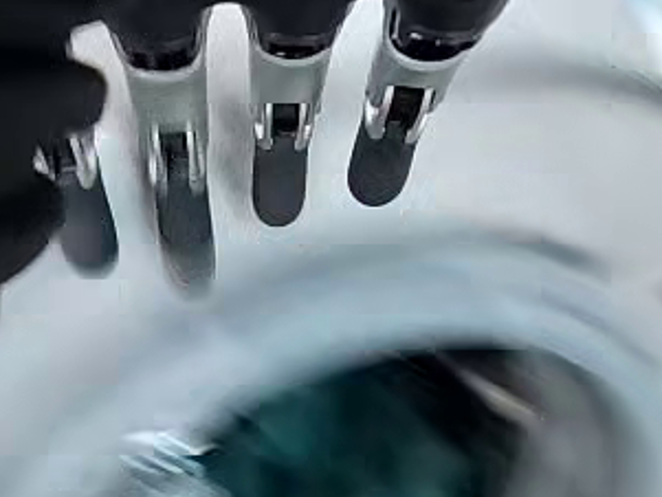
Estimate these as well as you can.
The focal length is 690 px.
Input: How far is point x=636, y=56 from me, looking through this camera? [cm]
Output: 22.9 cm
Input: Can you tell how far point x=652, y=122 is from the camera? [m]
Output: 0.239 m
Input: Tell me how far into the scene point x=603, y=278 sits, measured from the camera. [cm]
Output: 26.0 cm
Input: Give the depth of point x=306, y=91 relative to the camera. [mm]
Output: 139 mm
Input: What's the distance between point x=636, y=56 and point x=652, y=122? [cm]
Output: 2.2 cm
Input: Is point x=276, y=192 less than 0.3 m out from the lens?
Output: yep
